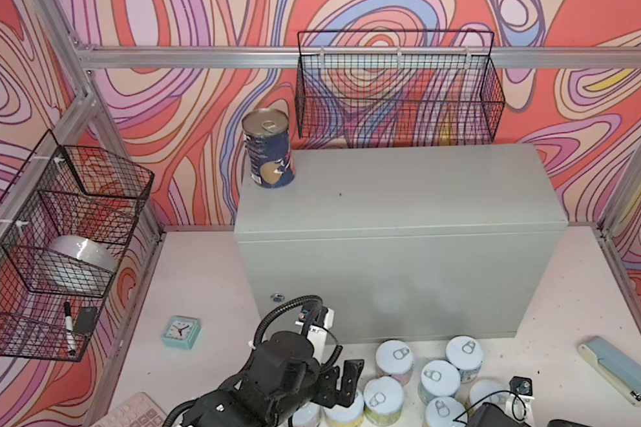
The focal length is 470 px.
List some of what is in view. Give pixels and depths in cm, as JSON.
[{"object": "dark blue tin can", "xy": [266, 130], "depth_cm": 73.4}, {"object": "back left pink can", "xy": [394, 358], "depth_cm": 92.9}, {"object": "silver tape roll", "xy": [79, 263], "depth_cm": 71.3}]
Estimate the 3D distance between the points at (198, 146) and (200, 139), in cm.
2.2
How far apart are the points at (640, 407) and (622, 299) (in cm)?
27.5
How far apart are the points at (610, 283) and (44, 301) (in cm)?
116.9
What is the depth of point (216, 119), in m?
1.040
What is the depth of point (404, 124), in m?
1.074
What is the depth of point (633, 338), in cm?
104.0
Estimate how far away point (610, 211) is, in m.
1.240
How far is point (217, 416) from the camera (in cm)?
54.0
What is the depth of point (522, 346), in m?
1.018
